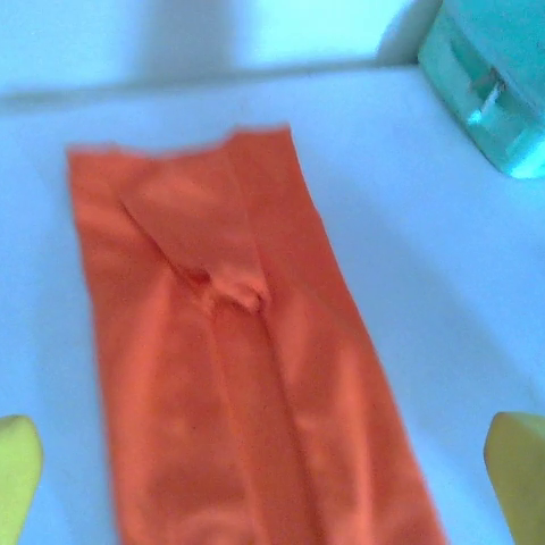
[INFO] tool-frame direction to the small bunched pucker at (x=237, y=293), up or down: down
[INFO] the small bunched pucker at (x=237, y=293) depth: 40 cm
